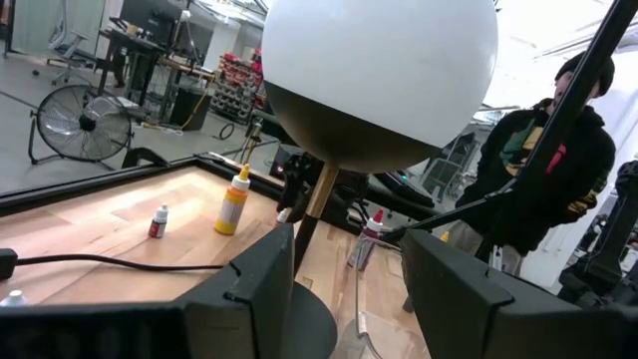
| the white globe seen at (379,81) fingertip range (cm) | 18 |
